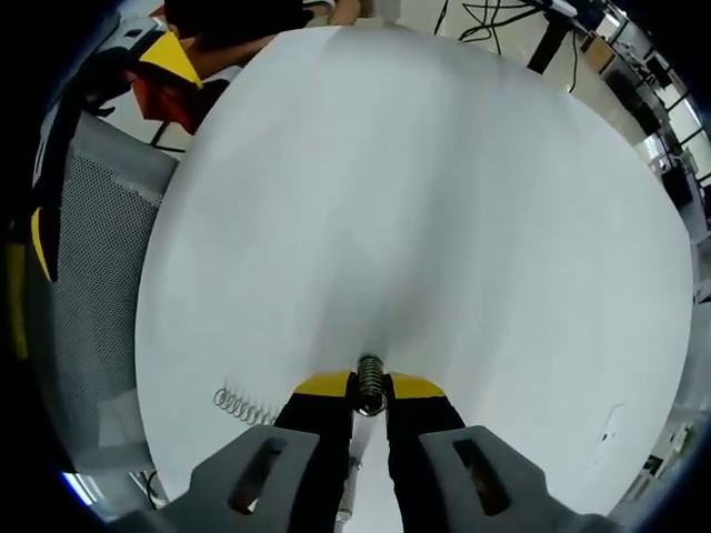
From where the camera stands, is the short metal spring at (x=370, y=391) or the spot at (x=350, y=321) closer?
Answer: the short metal spring at (x=370, y=391)
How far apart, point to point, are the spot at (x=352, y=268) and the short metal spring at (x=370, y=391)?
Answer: 0.081 m
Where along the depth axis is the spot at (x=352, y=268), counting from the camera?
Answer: 0.154 m
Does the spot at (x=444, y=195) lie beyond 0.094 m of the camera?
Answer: yes
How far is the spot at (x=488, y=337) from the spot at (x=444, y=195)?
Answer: 0.105 m
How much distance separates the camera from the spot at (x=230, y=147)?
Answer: 0.173 m
